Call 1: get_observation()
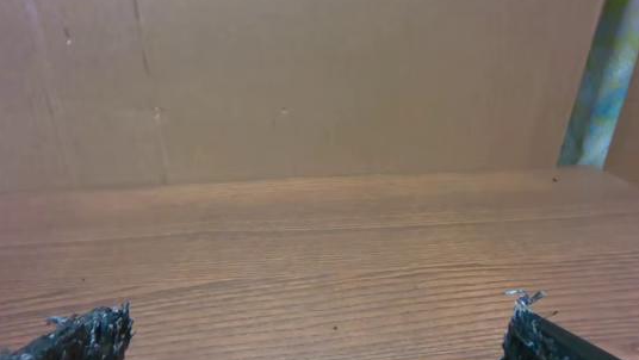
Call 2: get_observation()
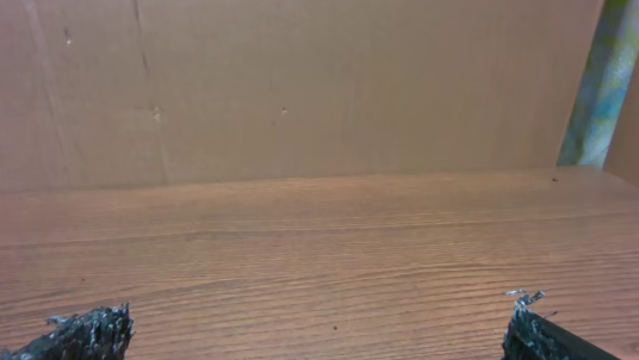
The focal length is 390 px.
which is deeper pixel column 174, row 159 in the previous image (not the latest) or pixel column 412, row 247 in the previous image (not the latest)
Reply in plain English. My answer is pixel column 174, row 159 in the previous image (not the latest).
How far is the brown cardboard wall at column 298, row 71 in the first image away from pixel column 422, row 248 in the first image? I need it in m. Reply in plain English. That's roughly 0.312 m.
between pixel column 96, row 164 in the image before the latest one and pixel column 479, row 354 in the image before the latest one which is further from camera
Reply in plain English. Pixel column 96, row 164 in the image before the latest one lies farther out.
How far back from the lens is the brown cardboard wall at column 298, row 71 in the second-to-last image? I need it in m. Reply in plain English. Depth: 0.576 m.
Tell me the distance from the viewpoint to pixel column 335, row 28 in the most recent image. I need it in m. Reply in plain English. Maybe 0.557 m.
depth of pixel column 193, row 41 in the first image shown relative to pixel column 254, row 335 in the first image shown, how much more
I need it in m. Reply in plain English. It's 0.219 m deeper.
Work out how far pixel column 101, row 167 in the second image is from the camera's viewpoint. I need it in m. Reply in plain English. Roughly 0.606 m from the viewpoint.
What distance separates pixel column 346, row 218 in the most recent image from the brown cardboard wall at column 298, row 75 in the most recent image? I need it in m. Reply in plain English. Roughly 0.227 m in a straight line.
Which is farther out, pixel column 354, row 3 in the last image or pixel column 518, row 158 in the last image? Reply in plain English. Pixel column 518, row 158 in the last image sits farther back.
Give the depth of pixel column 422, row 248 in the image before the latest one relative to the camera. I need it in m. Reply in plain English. Close to 0.446 m.
